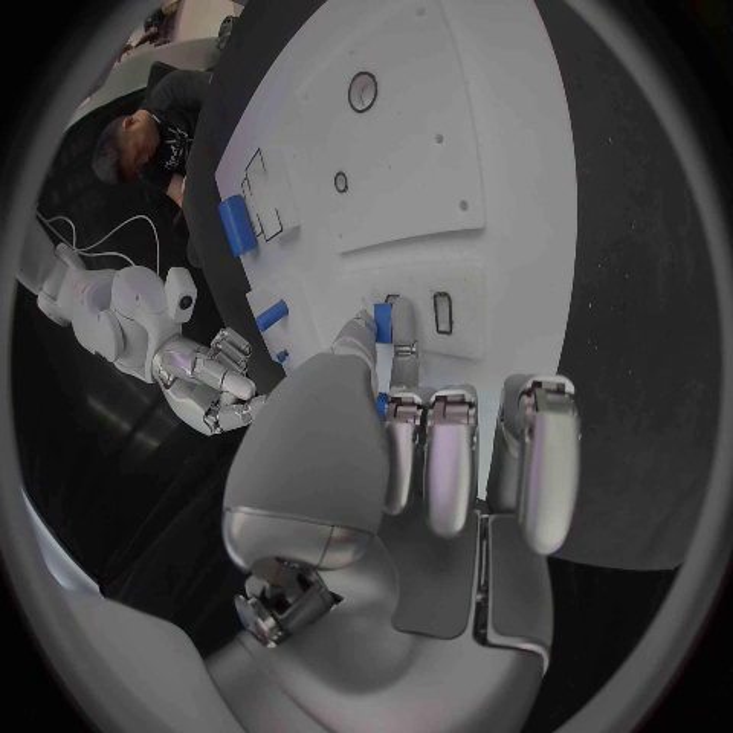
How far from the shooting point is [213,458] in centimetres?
97.1

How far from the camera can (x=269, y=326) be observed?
0.726 ft

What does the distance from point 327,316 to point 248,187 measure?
0.499 feet

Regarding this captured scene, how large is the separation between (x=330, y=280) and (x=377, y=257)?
5.9 centimetres

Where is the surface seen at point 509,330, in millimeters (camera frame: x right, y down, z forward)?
(90, -19, 114)

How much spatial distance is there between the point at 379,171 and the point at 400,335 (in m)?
0.08

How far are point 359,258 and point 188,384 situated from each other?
22.9cm

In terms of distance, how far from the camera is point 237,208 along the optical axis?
192mm

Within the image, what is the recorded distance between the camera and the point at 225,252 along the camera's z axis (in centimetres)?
32.8

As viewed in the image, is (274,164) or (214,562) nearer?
(274,164)

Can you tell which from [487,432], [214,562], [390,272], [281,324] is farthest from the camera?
[214,562]

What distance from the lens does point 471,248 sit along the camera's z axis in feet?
0.35

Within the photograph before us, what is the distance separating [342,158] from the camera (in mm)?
113

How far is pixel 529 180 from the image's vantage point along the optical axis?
6.9cm

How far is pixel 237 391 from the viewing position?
0.18 m

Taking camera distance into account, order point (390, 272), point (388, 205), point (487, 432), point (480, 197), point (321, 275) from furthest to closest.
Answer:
point (321, 275)
point (487, 432)
point (390, 272)
point (388, 205)
point (480, 197)

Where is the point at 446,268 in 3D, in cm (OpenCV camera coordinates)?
(4.7, -4.8, 11.4)

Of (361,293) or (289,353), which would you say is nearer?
(361,293)

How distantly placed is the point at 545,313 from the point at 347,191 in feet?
0.47

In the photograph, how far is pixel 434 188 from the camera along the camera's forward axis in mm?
94

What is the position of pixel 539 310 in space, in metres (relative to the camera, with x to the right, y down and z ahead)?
(0.101, -0.027, 0.096)

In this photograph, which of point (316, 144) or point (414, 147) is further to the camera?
point (316, 144)

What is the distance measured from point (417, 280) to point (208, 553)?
1114 millimetres
